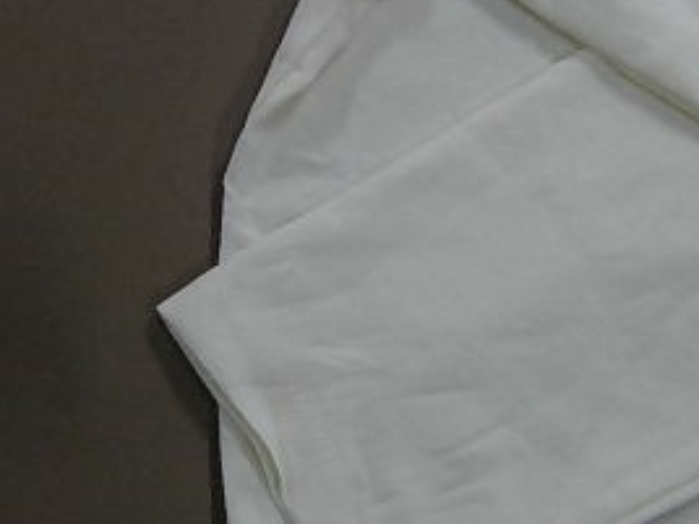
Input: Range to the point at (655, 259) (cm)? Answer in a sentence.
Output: The point at (655, 259) lies at roughly 34.6 centimeters from the camera.
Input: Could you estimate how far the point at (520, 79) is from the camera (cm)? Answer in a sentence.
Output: The z-distance from the camera to the point at (520, 79) is 35.2 centimeters.
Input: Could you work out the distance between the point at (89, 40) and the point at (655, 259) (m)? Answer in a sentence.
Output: Going straight from the point at (89, 40) to the point at (655, 259) covers 0.172 meters.
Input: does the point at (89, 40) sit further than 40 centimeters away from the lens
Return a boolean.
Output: False
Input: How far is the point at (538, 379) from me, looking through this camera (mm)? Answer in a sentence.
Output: The point at (538, 379) lies at roughly 336 millimeters from the camera.
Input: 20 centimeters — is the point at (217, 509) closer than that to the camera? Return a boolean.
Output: False
